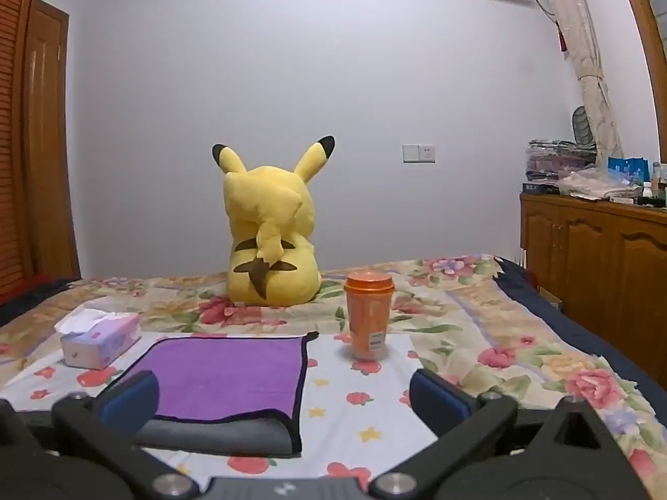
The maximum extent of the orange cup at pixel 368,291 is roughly 14.2 cm.
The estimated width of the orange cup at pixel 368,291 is 6.4 cm.
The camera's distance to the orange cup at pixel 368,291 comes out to 57.4 cm.
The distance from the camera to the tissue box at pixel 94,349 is 58.7 cm.
